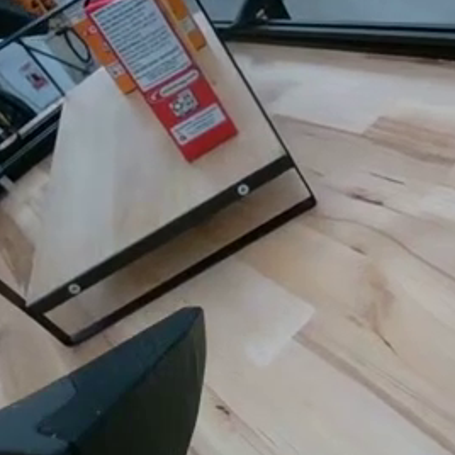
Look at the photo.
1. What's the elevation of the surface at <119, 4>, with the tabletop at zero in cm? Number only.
15.9
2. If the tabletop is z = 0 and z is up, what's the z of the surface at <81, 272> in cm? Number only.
4.5
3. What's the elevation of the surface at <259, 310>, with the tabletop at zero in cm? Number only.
0.0
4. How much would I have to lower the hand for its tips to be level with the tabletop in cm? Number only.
13.8
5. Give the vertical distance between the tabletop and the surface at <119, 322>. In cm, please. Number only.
0.0
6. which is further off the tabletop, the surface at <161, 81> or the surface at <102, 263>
surface at <161, 81>
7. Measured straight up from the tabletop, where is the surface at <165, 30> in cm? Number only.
13.2
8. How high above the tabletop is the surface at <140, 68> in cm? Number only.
12.1
